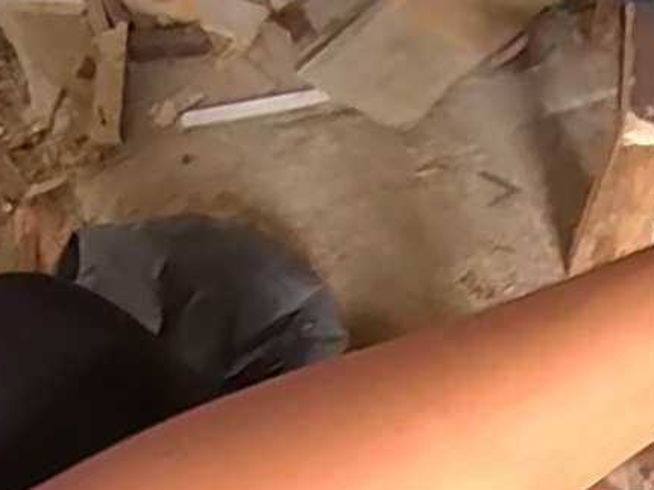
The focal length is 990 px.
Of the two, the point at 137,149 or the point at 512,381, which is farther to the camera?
the point at 137,149

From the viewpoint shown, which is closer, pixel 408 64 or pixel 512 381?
pixel 512 381

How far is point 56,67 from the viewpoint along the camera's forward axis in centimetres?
102.5

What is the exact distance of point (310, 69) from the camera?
1022mm

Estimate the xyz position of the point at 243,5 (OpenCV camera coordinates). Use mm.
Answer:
(-91, -262, 1067)

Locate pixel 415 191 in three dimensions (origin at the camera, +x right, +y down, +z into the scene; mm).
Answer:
(85, -52, 955)

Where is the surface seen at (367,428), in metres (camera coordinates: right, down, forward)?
(0.011, 0.046, 0.259)

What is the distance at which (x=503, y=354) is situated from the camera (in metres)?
0.27

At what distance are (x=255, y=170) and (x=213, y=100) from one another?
0.10m

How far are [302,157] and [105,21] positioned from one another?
27.0cm

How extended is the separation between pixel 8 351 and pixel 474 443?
0.15m

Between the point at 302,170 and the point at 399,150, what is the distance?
0.10 metres

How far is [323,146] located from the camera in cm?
97.1

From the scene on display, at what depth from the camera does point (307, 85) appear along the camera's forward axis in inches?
39.79

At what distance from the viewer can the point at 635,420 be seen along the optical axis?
271 millimetres

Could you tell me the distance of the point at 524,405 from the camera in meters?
0.26

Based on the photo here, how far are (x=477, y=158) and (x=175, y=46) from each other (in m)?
0.34

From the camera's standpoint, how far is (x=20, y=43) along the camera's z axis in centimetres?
106.8

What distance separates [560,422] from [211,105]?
2.541 ft

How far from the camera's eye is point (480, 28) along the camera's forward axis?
41.77 inches
